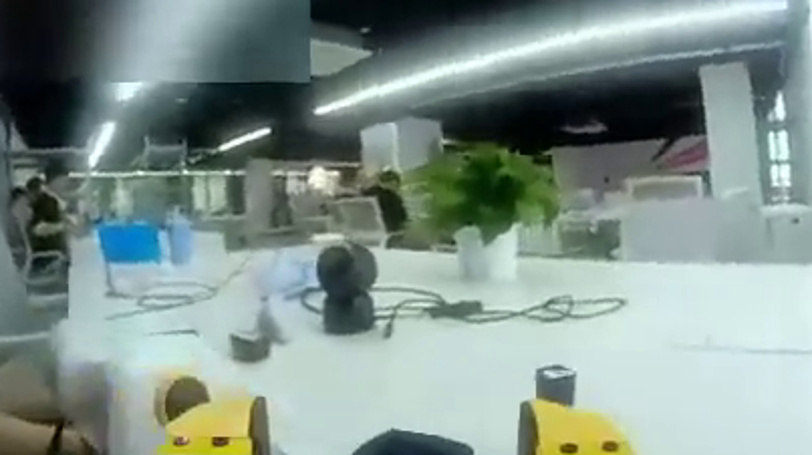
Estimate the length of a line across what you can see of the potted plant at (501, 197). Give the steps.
Physical size ≈ 27.3 cm
Edge pixels: (445, 237), (547, 167)
Apparent size = √((547 − 445)² + (237 − 167)²) = 124 px
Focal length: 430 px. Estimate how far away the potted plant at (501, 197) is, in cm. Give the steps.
Distance from the camera = focal length × physical size ÷ apparent size = 430 × 27.3 ÷ 124 = 94.7 cm
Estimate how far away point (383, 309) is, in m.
0.732
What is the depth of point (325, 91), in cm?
512.5
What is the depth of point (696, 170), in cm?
427.3
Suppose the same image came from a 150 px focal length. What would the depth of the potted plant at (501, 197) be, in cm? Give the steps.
Distance from the camera = focal length × physical size ÷ apparent size = 150 × 27.3 ÷ 124 = 33.0 cm
